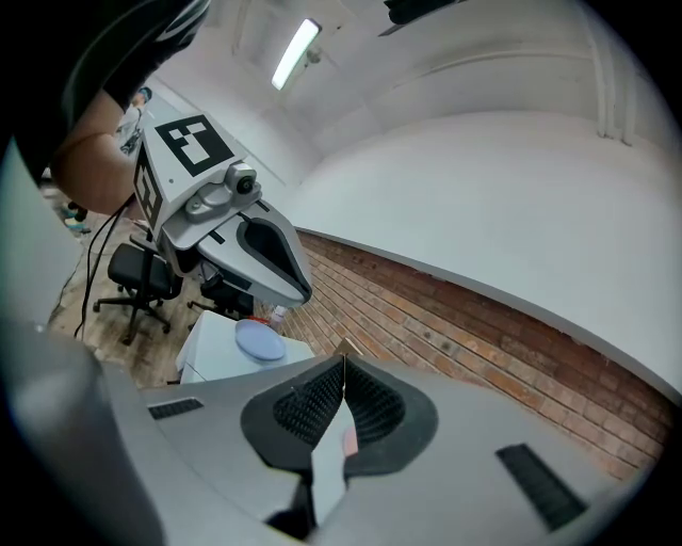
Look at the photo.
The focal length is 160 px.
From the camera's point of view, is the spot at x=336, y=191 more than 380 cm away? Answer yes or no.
no

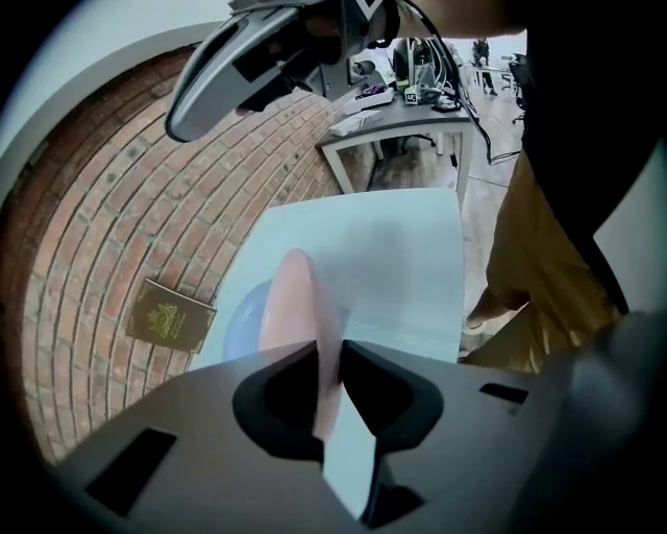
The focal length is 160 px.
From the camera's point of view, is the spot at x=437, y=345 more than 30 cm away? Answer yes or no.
no

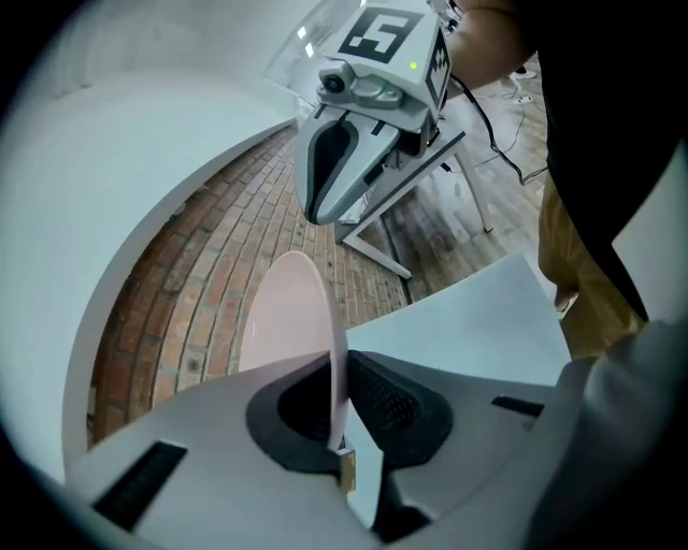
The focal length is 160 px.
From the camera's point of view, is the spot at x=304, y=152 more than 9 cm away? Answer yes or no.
yes

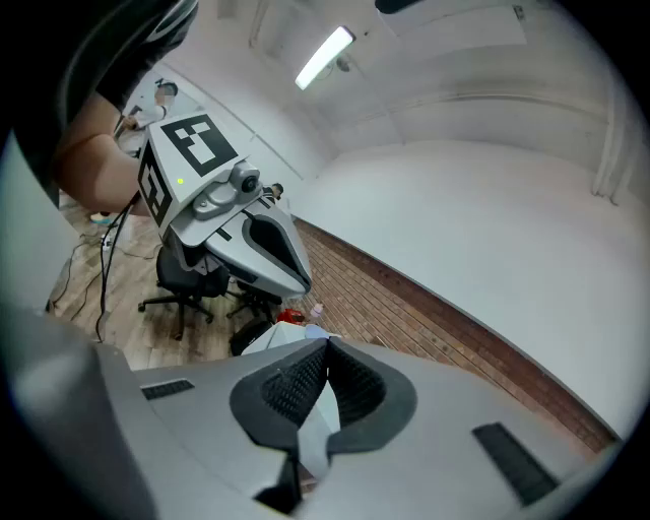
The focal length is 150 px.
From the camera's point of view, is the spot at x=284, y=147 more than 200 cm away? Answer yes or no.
yes

